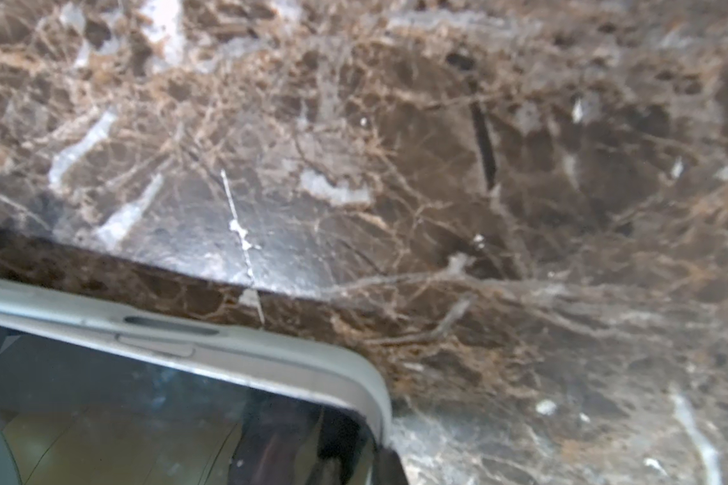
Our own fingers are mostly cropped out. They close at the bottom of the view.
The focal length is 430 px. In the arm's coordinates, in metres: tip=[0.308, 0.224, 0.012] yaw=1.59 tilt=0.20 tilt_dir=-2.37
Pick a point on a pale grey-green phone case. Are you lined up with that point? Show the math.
Pale grey-green phone case: at (248, 344)
Where the gripper would land: (359, 425)
Error right in the image ≈ -0.024 m
Error up in the image ≈ 0.025 m
Image right, in the arm's axes = (cos(yaw), sin(yaw)) = (cos(1.59), sin(1.59)) = (-0.019, 1.000)
Image up, in the arm's axes = (-sin(yaw), cos(yaw)) = (-1.000, -0.019)
Move = error right · image right + error up · image up = -0.024 · (-0.019, 1.000) + 0.025 · (-1.000, -0.019) = (-0.025, -0.024) m
Goal = tip + move = (0.308, 0.224) + (-0.025, -0.024) = (0.283, 0.200) m
Distance to move = √((-0.025)² + (-0.024)²) = 0.035 m
Lined up (within 0.02 m)? 0.035 ≥ 0.02, so no
